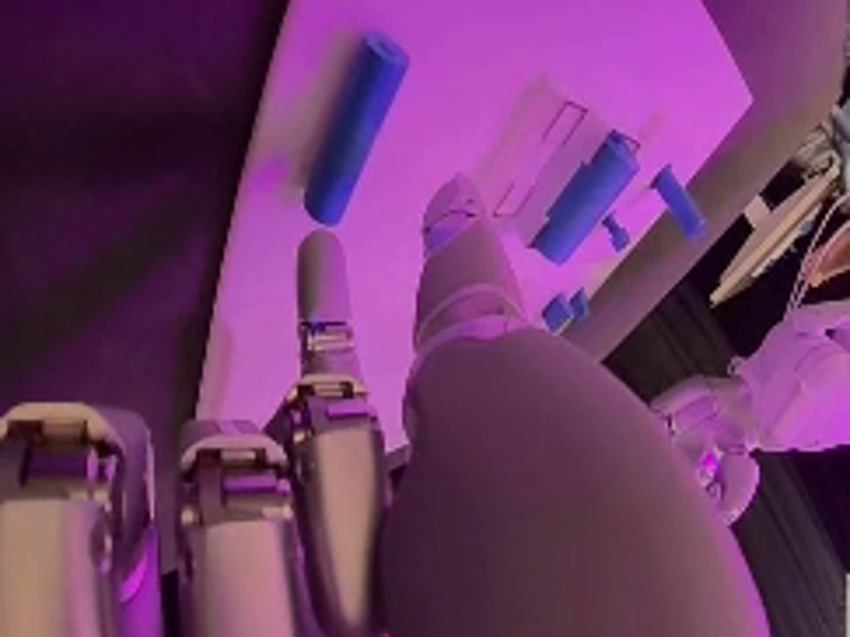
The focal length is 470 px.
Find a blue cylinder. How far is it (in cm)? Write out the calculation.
Location: (358, 124)
Edges: (315, 218), (388, 40)
Size in the image = √((388 - 315)² + (218 - 40)²) = 192 px
Physical size ≈ 4.8 cm
Distance = focal length × physical size / size in the image = 470 × 4.8 / 192 = 11.8 cm
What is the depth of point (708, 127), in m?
0.298
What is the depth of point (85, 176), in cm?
10.2
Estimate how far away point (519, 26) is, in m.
0.143
